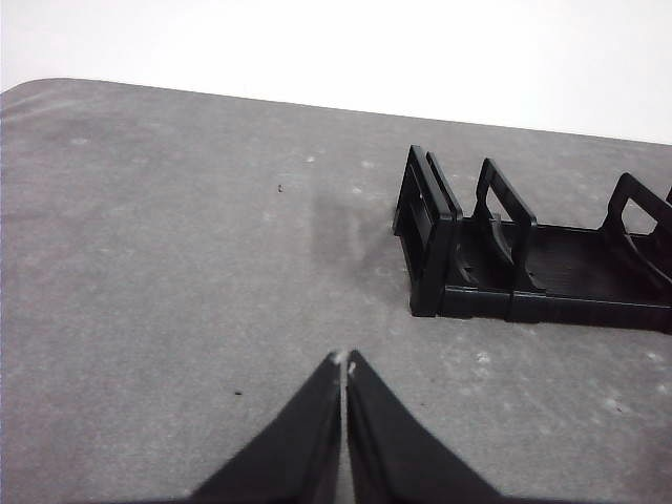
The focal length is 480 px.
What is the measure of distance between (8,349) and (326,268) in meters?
0.201

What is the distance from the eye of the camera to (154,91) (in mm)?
667

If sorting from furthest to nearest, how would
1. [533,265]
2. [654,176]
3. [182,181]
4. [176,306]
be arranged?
[654,176]
[182,181]
[533,265]
[176,306]

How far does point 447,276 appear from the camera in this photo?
316 millimetres

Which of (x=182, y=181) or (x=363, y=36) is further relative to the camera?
(x=363, y=36)

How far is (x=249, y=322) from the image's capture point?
302 mm

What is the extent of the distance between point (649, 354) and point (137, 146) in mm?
498

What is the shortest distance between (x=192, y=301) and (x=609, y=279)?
0.324 metres

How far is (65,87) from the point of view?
639 millimetres

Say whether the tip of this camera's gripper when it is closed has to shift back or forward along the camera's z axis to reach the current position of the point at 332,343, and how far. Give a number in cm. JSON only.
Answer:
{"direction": "forward", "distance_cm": 17.1}

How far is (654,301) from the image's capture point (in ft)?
1.127

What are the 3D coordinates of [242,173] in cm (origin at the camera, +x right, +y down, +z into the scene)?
(-10.3, -8.0, 48.3)

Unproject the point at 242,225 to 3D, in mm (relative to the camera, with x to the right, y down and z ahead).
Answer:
(-85, -23, 399)

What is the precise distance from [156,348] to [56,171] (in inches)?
10.22

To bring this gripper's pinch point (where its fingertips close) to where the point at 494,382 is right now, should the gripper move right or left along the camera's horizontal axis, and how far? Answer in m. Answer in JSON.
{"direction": "right", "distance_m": 0.088}

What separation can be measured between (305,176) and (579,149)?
0.423m

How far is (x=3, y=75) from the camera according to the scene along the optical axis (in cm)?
67.3

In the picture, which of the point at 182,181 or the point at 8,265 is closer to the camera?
the point at 8,265

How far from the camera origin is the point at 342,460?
23.2 cm

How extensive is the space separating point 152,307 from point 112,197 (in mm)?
156

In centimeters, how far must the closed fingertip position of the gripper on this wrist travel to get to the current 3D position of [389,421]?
3.8

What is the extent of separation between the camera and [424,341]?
0.307m

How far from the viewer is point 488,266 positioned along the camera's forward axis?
37.3cm

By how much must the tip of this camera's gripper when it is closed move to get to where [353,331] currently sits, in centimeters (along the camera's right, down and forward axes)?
(0.5, 2.1, 18.4)

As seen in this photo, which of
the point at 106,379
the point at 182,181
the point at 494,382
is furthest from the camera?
the point at 182,181

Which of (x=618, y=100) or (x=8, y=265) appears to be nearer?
(x=8, y=265)

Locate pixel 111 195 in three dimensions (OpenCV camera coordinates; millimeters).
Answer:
(-201, -49, 415)
